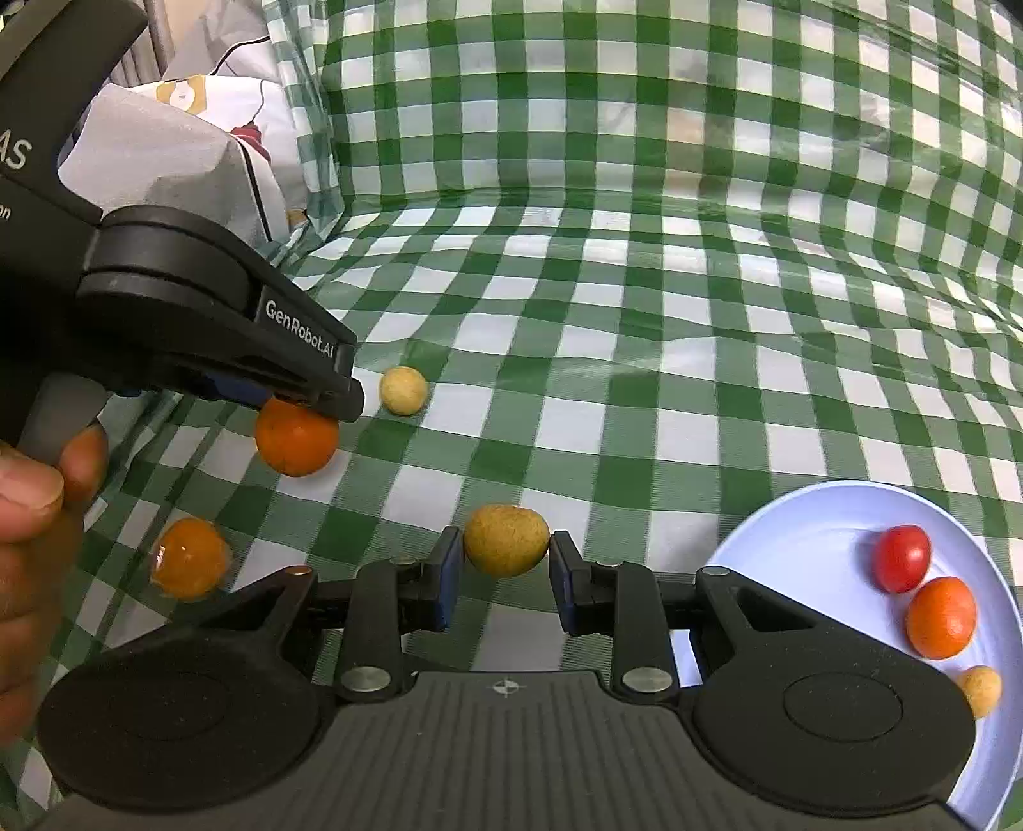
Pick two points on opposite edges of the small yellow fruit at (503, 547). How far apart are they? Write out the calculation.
Actual size ≈ 2.1 cm
Endpoints: (497, 576), (513, 506)
Size in the image = √((513 − 497)² + (576 − 506)²) = 72 px
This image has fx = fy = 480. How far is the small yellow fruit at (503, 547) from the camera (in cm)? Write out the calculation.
Distance = focal length × actual size ÷ size in the image = 480 × 2.1 ÷ 72 = 14.0 cm
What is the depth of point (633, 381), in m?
0.26
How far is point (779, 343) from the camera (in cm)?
26.6
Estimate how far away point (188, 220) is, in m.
0.07
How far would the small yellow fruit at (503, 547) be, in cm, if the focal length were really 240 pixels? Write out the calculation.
Distance = focal length × actual size ÷ size in the image = 240 × 2.1 ÷ 72 = 7.0 cm
